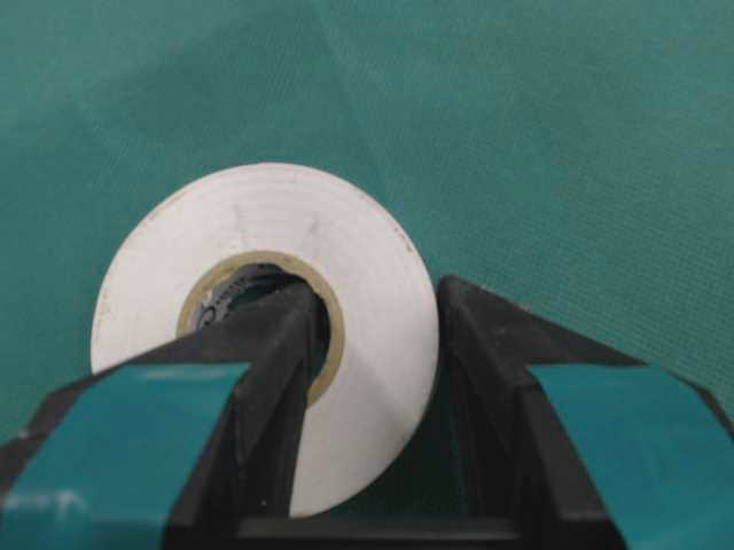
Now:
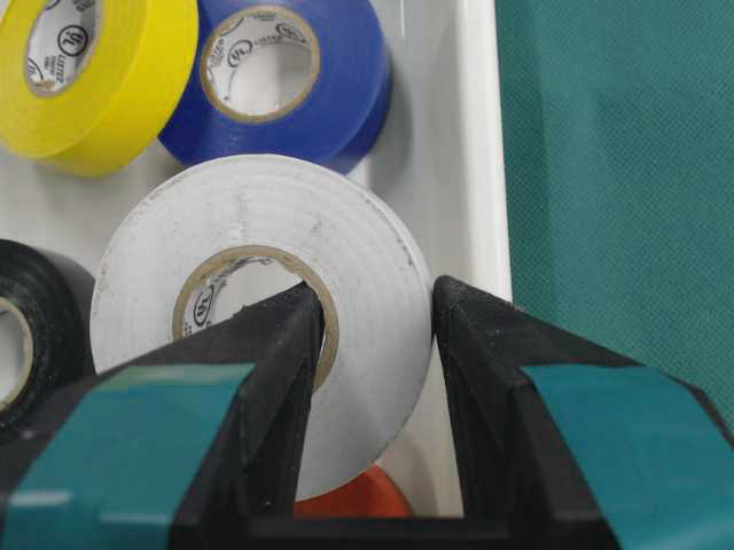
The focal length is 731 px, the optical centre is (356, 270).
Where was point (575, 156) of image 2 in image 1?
out of view
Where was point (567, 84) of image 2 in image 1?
out of view
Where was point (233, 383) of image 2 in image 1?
on the gripper
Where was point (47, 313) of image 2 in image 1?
out of view
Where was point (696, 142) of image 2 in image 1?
[48, 157]
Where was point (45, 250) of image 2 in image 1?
out of view
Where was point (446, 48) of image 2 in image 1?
out of view
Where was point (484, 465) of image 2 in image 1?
on the gripper
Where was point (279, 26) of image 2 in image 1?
out of view
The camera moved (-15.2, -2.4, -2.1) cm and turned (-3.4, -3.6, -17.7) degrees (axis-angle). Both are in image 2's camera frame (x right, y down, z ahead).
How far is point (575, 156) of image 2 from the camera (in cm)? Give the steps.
Same point in image 1: out of view, so can't triangulate
Depth ≈ 21.6 cm
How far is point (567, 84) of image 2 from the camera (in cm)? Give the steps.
Same point in image 1: out of view, so can't triangulate
Depth ≈ 22.0 cm
